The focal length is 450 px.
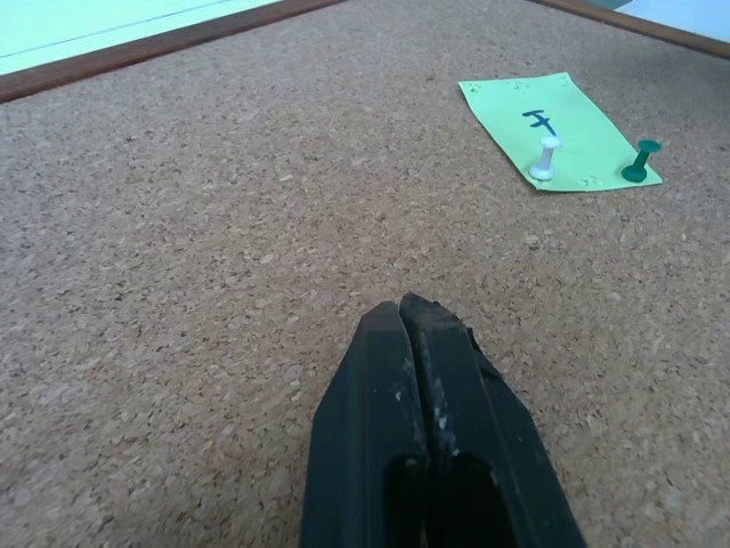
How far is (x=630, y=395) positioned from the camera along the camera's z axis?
99 mm

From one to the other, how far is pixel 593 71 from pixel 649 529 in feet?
0.673

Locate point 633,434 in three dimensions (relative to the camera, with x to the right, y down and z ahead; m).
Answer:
(0.056, 0.032, 0.093)

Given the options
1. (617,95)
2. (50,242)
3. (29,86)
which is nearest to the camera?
(50,242)

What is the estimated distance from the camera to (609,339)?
109 mm

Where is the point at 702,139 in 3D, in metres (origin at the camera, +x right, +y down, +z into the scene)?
(0.133, -0.056, 0.175)

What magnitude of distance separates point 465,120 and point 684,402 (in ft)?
0.401

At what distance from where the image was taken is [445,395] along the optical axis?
0.210 ft

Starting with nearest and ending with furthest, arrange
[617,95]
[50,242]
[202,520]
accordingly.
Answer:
1. [202,520]
2. [50,242]
3. [617,95]

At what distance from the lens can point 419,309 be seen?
0.303 feet

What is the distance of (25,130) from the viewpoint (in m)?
0.159

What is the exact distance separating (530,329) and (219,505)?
7.9cm

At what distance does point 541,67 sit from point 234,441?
21.2cm

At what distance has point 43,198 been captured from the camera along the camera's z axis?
0.446 feet

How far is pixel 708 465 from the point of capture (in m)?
0.090

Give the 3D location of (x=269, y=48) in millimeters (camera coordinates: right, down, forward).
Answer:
(-45, -111, 212)

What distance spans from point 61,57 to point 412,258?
0.203m

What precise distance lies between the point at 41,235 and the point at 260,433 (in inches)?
3.53

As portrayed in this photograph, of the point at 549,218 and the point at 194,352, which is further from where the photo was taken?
the point at 549,218

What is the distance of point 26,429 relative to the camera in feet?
0.296

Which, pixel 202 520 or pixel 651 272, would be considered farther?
pixel 651 272

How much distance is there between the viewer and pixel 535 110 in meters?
0.183

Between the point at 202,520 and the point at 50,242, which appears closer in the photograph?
the point at 202,520
